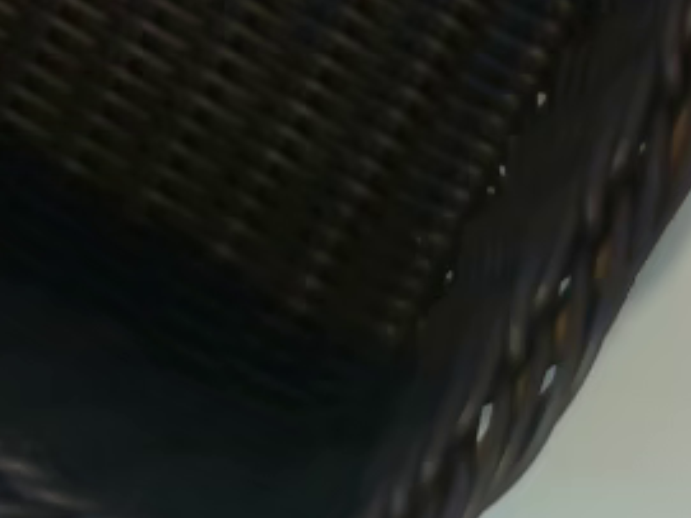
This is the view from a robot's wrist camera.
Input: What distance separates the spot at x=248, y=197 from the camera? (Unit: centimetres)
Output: 31.6 centimetres
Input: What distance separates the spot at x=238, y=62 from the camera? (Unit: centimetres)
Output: 31.9 centimetres
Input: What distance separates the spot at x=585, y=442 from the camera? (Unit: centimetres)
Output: 31.0 centimetres
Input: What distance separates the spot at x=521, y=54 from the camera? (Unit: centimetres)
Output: 31.0 centimetres
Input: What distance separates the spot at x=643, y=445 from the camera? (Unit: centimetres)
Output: 30.8 centimetres
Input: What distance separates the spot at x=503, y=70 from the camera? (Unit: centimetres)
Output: 31.0 centimetres
